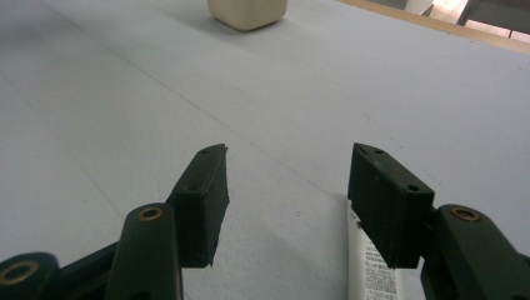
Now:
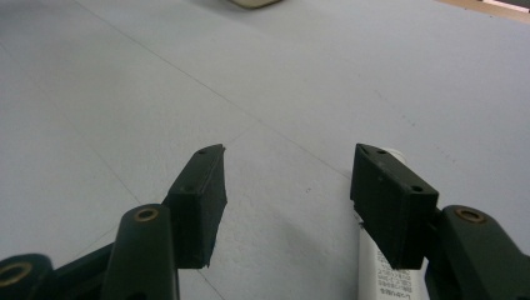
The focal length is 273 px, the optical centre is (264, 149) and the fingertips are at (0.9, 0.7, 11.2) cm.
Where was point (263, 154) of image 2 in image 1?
[254, 177]
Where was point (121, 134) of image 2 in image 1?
[113, 156]
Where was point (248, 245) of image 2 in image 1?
[238, 270]
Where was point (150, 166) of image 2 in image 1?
[142, 190]
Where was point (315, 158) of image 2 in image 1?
[305, 180]
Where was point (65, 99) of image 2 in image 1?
[57, 120]
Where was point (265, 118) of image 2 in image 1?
[257, 140]
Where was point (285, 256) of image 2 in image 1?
[276, 281]
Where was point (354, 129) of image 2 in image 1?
[343, 152]
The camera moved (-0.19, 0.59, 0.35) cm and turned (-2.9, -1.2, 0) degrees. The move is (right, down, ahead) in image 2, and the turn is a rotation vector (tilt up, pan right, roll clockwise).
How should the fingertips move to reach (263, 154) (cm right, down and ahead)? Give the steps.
In image 1: (254, 177)
Lens distortion: small
Without the rotation = (254, 177) rotated by (2.9, 1.2, 0) degrees = (260, 163)
Shift in y = 163 - 154 = 9 px, too small to triangulate
Depth by eye: about 17.2 cm
Right of the camera = (x - centre x) * depth / focal length = (263 - 264) * 17.2 / 273 = -0.1 cm
Down from the camera = (y - centre y) * depth / focal length = (154 - 149) * 17.2 / 273 = 0.3 cm
From the fingertips = (right, down, depth) - fingertips = (-0.1, 0.3, 17.2) - (0.9, 0.7, 11.2) = (-1.0, -0.4, 6.0) cm
Between the fingers? no
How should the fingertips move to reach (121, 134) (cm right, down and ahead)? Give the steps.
In image 1: (113, 156)
Lens distortion: small
Without the rotation = (113, 156) rotated by (2.9, 1.2, 0) degrees = (120, 142)
Shift in y = 142 - 134 = 8 px, too small to triangulate
Depth by eye: about 18.3 cm
Right of the camera = (x - centre x) * depth / focal length = (121 - 264) * 18.3 / 273 = -9.6 cm
Down from the camera = (y - centre y) * depth / focal length = (134 - 149) * 18.3 / 273 = -1.0 cm
From the fingertips = (right, down, depth) - fingertips = (-9.6, -1.0, 18.3) - (0.9, 0.7, 11.2) = (-10.5, -1.7, 7.1) cm
Between the fingers? no
